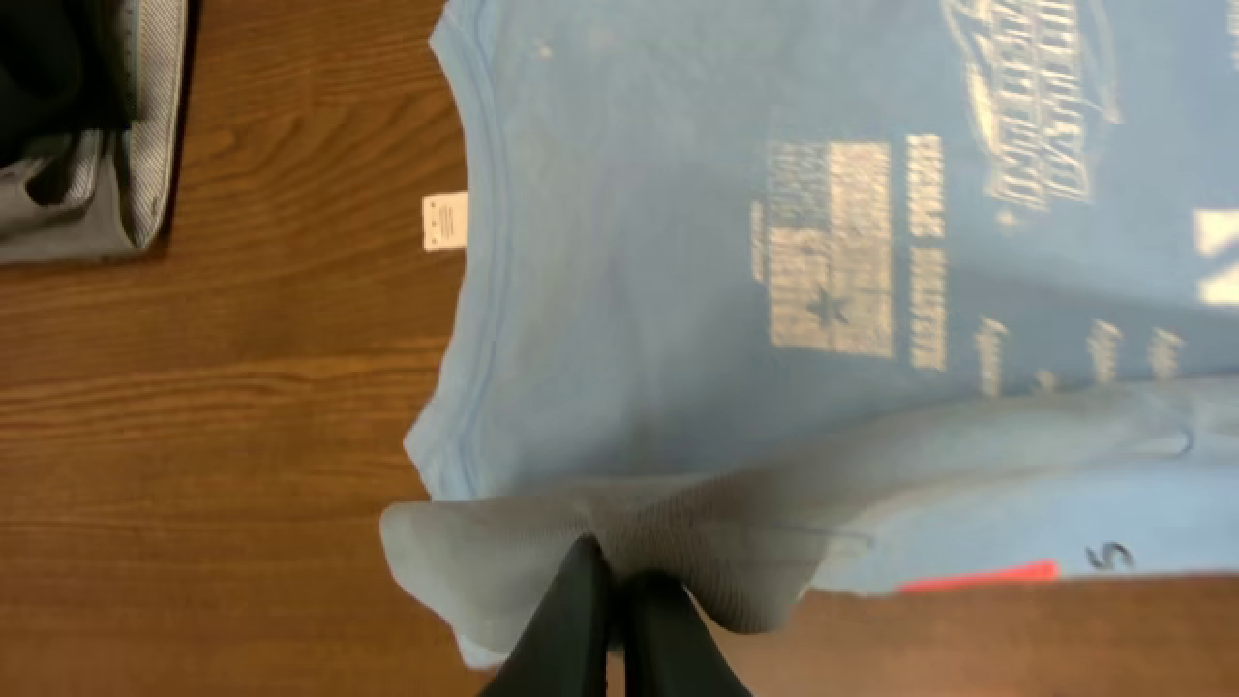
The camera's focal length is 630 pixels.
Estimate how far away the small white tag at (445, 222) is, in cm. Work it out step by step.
Real size ≈ 2.6 cm
Opposite edges: (445, 194), (445, 248)
Apparent size = 248 - 194 = 54 px
Distance from the camera = focal length · real size / apparent size = 630 · 2.6 / 54 = 30.3 cm
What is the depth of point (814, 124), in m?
0.270
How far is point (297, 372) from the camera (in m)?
0.304
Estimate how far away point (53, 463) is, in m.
0.325
